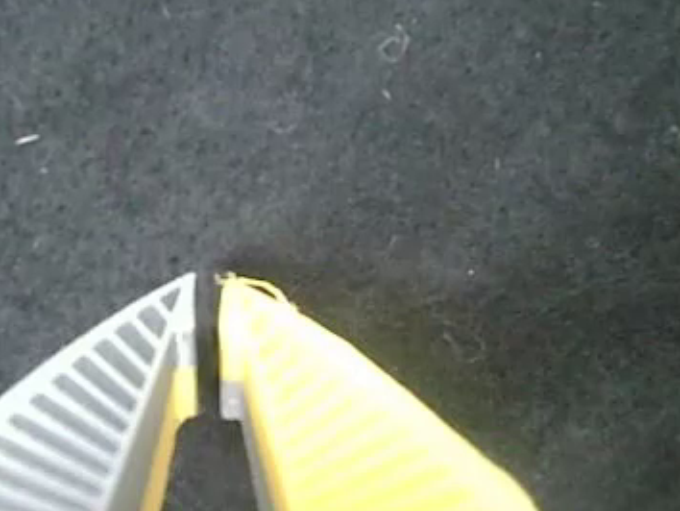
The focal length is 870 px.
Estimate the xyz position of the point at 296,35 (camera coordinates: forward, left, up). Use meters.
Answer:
(0.123, 0.006, 0.031)

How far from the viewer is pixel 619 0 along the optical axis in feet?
0.420

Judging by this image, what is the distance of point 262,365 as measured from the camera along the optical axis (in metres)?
0.111

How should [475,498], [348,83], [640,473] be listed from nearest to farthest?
[475,498]
[348,83]
[640,473]

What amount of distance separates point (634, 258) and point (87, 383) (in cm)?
8.3

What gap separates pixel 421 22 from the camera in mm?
125

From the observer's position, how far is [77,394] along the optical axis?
101 mm

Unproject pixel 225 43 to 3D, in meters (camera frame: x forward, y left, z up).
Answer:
(0.122, 0.016, 0.030)

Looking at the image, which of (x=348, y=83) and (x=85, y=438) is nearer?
(x=85, y=438)

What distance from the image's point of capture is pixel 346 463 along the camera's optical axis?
95 mm

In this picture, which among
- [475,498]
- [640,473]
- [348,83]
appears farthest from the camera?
[640,473]

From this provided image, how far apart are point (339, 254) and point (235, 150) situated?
2.2 cm

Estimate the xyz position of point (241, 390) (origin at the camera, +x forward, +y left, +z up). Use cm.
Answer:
(11.7, 1.3, -1.8)

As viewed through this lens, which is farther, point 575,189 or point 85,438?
point 575,189

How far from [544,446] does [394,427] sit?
0.164 feet

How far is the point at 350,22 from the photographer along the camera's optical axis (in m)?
0.123

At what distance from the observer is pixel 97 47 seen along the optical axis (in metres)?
0.120

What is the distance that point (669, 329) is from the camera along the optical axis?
0.140 metres

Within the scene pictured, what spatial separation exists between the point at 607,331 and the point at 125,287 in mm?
73

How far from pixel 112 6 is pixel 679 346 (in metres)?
0.099

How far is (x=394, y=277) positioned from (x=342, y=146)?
2.1 centimetres

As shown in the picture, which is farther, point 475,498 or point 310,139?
point 310,139

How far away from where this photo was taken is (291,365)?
0.362 feet
